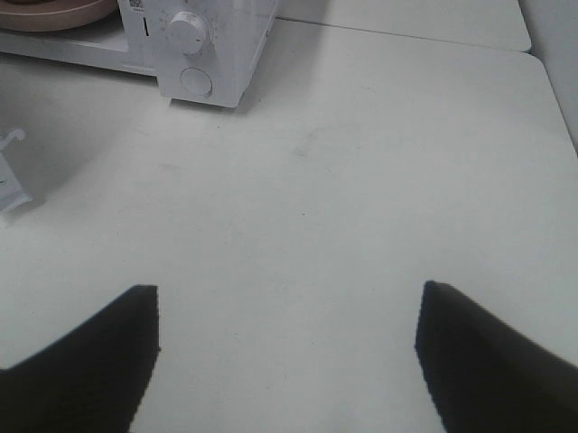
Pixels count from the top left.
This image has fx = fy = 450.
Depth comparison of point <491, 115> and point <411, 15>: the farther is point <411, 15>.
Of point <574, 261> and point <120, 354>, the one in front from the camera's view is point <120, 354>.
Relative to the camera, point <181, 55> sits at a depth of 19 inches.
